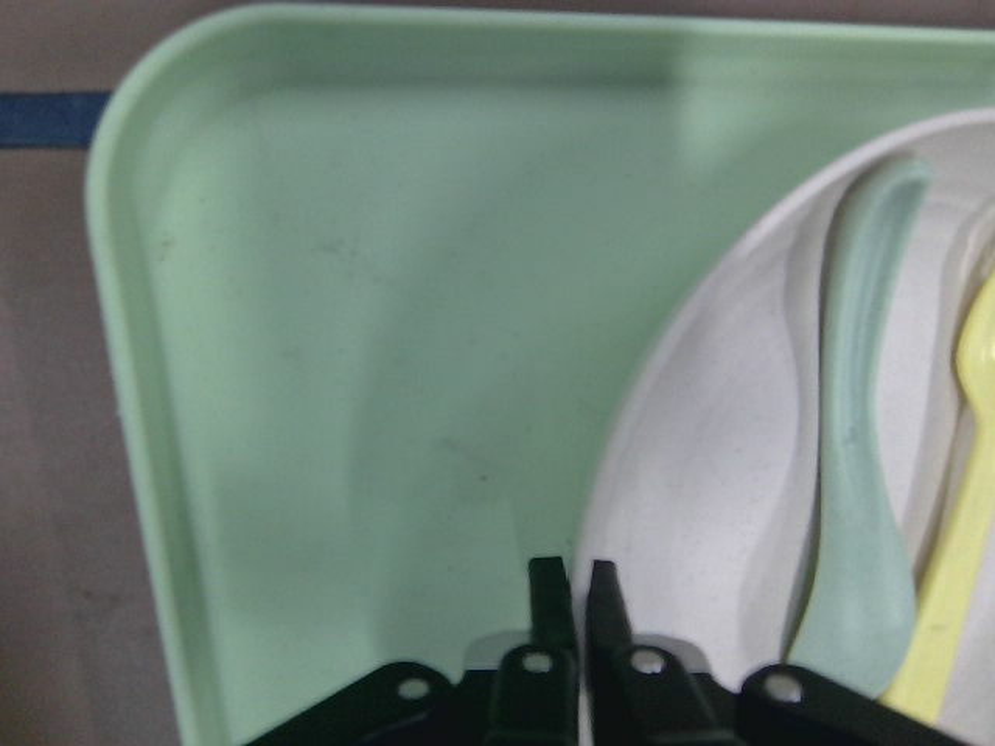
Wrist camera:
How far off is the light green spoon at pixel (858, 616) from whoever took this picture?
about 7.2 inches
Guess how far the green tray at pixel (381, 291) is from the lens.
about 5.9 inches
